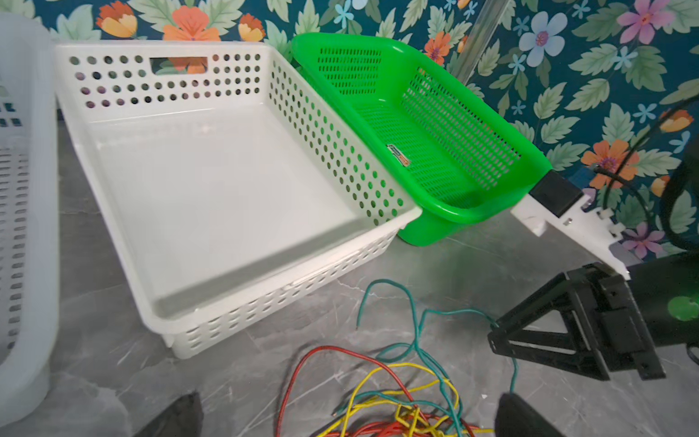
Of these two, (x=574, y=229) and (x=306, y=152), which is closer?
(x=574, y=229)

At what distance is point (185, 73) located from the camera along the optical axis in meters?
0.423

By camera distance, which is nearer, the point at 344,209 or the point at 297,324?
the point at 297,324

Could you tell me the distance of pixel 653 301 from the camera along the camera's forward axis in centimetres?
19.9

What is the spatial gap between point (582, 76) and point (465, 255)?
1.517 ft

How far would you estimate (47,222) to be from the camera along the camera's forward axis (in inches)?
6.87

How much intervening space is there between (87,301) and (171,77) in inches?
11.35

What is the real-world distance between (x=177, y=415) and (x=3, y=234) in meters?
0.316

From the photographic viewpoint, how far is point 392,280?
1.155ft

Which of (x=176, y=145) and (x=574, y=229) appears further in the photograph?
(x=176, y=145)

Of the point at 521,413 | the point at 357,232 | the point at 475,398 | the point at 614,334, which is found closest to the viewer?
the point at 521,413

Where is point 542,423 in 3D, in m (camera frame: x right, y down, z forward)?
(0.052, 0.052, 0.078)

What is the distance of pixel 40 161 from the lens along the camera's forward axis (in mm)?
197

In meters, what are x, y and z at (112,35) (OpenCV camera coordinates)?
(-0.277, -0.200, 0.373)

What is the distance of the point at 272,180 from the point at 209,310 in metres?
0.227

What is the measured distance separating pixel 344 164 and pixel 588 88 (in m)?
0.537

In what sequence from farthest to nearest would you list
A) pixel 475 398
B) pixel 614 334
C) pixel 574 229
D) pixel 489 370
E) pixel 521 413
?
pixel 489 370
pixel 475 398
pixel 574 229
pixel 614 334
pixel 521 413

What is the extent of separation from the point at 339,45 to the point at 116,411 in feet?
1.675

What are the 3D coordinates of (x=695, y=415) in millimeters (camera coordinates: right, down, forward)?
(421, 225, 350)

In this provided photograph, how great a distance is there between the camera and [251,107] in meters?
0.496

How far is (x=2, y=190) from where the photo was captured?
0.291 m

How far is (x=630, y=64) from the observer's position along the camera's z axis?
1.774ft

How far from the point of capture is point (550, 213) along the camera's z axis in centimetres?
23.8
